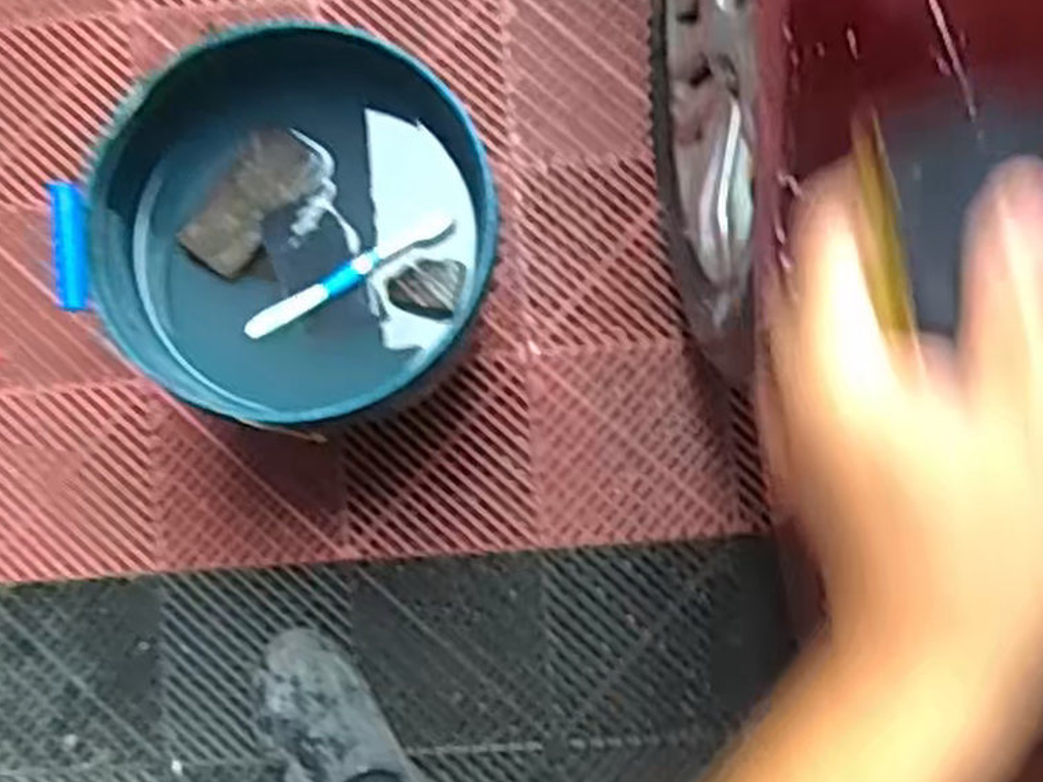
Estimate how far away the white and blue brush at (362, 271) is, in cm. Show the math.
Edge pixels: (245, 334), (452, 220)
Real span across the line of sight ≈ 18.6 cm
Span in the image = √((452 − 245)² + (334 − 220)²) = 236 px
Focal length ≈ 1070 px
Depth = focal length × real span / span in the image = 1070 × 18.6 / 236 = 84.3 cm
